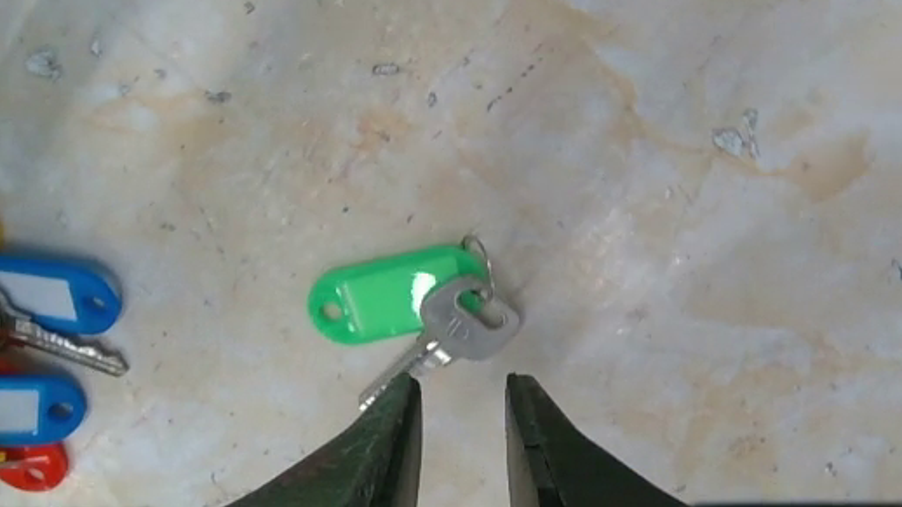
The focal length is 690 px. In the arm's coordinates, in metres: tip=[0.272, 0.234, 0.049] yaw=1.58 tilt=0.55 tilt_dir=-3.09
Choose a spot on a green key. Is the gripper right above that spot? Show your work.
Green key: at (363, 304)
Where the gripper would land: (472, 325)
Gap right in the image: about -0.029 m
Gap up in the image: about 0.005 m
Image right, in the arm's axes = (cos(yaw), sin(yaw)) = (cos(1.58), sin(1.58)) = (-0.009, 1.000)
Image up, in the arm's axes = (-sin(yaw), cos(yaw)) = (-1.000, -0.009)
Move = gap right * image right + gap up * image up = -0.029 * (-0.009, 1.000) + 0.005 * (-1.000, -0.009) = (-0.005, -0.029) m
Goal = tip + move = (0.272, 0.234) + (-0.005, -0.029) = (0.267, 0.205) m
Length of the move = sqrt((-0.005)^2 + (-0.029)^2) = 0.029 m
Lined up (within 0.02 m)? 0.029 >= 0.02, so no
